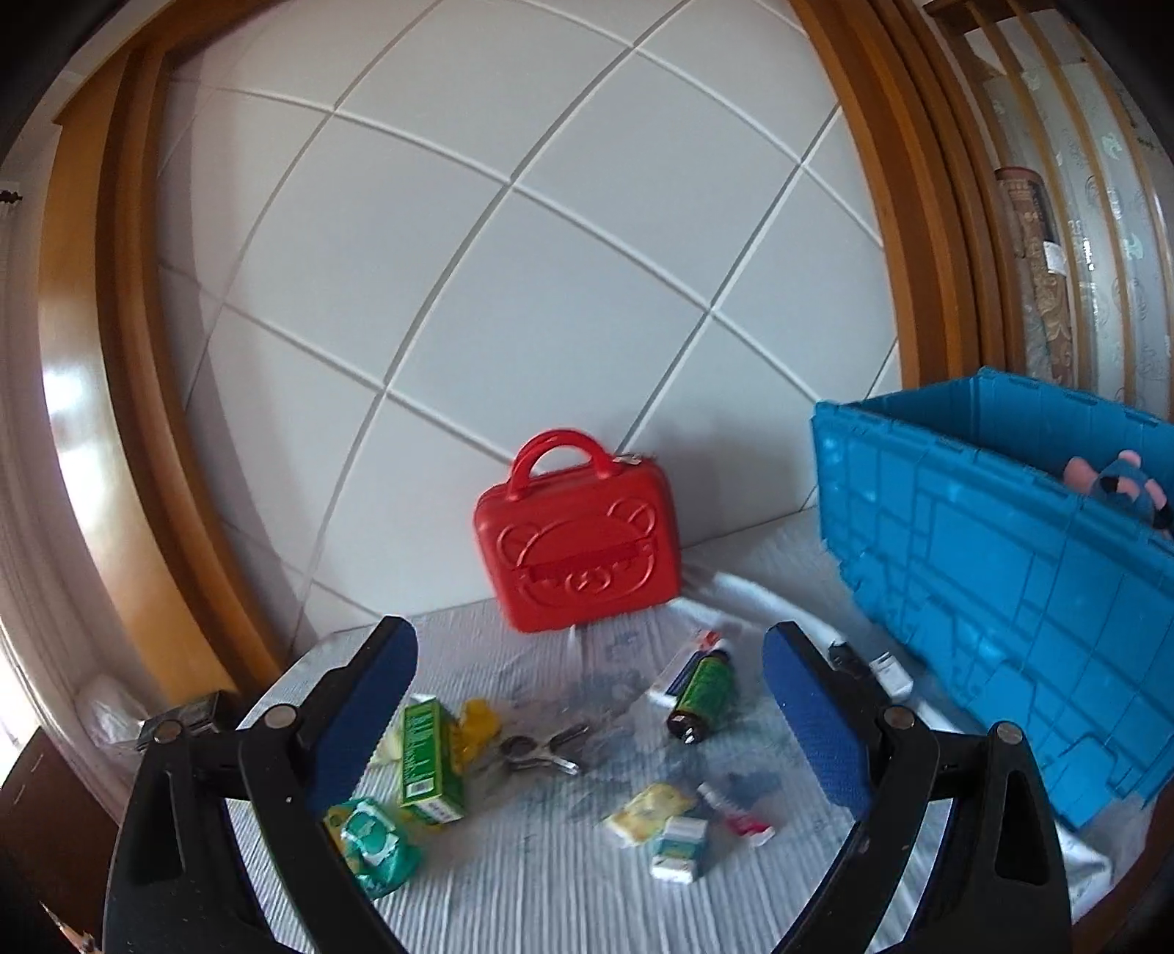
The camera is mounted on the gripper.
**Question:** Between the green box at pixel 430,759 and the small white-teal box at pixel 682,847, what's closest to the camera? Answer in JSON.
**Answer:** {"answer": "small white-teal box"}

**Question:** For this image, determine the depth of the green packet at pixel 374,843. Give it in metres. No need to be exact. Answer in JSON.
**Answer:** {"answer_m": 0.33}

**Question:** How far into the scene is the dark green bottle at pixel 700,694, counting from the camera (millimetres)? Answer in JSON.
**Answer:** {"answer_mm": 449}

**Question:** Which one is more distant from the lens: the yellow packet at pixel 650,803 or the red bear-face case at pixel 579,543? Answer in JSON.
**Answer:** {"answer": "red bear-face case"}

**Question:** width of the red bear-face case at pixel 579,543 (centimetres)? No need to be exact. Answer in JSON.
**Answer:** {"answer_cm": 29}

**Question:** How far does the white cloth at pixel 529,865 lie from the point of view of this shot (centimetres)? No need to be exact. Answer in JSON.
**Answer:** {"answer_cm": 33}

